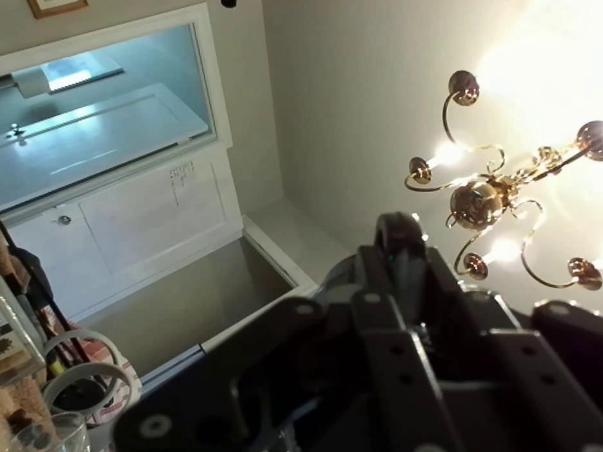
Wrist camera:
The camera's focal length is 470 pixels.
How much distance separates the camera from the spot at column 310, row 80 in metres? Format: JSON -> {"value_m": 3.56}
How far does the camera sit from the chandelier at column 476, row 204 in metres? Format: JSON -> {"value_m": 1.13}
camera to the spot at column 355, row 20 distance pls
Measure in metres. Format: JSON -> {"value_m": 2.90}
